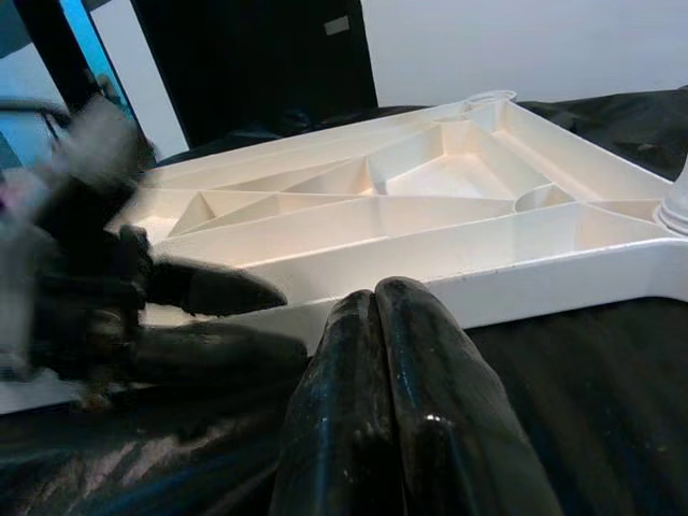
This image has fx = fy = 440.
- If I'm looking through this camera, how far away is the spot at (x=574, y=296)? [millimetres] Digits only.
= 181
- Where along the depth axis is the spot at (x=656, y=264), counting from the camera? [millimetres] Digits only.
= 172
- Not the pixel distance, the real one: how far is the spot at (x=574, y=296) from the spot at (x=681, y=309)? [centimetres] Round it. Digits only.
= 4
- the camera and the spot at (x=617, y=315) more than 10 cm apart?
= yes
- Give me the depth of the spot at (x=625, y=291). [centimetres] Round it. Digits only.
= 18
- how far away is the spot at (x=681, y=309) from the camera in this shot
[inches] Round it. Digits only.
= 7
